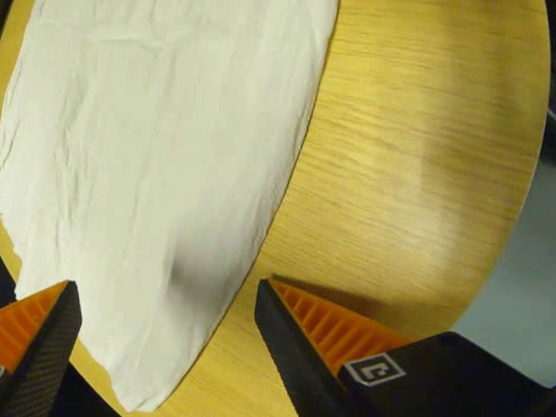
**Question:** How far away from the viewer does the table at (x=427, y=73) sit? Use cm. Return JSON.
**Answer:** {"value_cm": 11.5}

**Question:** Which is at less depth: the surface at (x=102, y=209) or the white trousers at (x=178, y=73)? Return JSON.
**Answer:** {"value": "white trousers at (x=178, y=73)"}

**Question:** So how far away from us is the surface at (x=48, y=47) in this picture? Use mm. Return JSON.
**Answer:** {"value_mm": 273}

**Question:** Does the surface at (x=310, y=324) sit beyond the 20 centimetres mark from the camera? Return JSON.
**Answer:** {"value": false}

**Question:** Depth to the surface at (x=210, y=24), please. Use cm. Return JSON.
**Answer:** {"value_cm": 16.0}

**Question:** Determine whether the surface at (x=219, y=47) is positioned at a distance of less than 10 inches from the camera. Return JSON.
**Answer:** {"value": true}

